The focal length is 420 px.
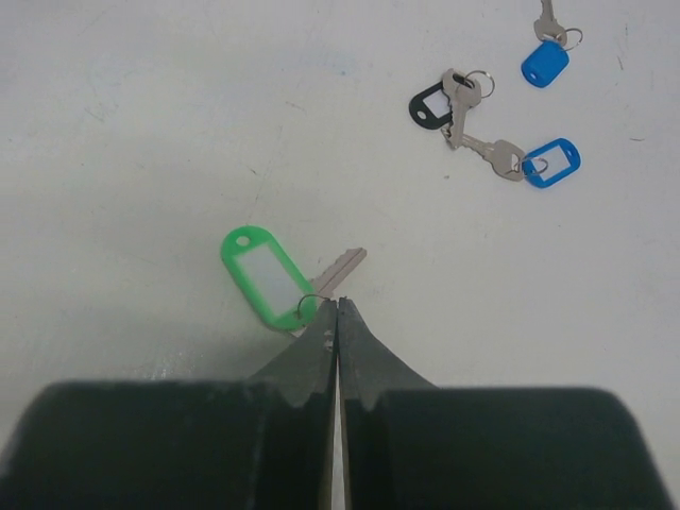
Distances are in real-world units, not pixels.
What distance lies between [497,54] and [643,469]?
0.284m

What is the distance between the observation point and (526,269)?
0.689 feet

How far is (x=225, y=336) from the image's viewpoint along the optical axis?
0.156 meters

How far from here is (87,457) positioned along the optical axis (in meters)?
0.030

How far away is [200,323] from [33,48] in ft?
0.445

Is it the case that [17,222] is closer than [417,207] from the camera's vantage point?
Yes

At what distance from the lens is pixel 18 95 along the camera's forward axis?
16.3cm

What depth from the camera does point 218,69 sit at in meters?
0.195

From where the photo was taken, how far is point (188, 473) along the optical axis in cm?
2.9

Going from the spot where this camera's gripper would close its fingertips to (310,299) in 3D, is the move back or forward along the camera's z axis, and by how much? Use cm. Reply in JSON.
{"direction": "forward", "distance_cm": 2.1}

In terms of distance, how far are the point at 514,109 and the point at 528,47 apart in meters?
0.060

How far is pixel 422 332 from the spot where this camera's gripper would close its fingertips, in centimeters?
5.0

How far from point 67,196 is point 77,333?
0.174ft

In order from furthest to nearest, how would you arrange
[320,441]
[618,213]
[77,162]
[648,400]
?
[618,213] > [648,400] > [77,162] > [320,441]

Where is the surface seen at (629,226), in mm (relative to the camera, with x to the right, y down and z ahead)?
(171, -20, 244)

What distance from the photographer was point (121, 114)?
0.173m

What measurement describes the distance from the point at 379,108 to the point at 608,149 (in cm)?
15.8

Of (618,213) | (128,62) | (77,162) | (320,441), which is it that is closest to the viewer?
(320,441)

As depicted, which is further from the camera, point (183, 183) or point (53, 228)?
point (183, 183)

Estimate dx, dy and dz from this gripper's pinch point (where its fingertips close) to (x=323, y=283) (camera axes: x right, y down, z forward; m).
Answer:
(-0.006, -0.008, 0.025)

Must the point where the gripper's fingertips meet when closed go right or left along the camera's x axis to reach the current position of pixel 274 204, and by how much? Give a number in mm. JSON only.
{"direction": "left", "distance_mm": 27}

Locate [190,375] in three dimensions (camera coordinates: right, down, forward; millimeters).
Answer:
(-54, 41, 148)

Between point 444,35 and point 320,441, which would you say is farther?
point 444,35

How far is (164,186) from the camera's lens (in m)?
0.168

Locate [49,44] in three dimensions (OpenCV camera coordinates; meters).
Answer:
(-0.123, -0.092, 0.174)

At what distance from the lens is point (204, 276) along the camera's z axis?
16.1 cm
